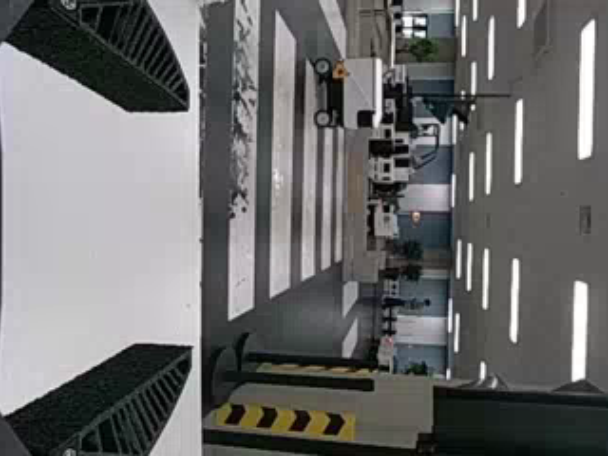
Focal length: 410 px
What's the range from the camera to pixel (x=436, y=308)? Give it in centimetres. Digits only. 1312.4
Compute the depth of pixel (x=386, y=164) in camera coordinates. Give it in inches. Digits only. 355.5
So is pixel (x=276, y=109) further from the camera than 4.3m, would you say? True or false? false
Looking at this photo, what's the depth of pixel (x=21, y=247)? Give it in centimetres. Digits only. 36.5
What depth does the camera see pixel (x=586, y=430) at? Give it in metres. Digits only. 1.317
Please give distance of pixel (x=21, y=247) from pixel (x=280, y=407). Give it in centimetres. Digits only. 223.4
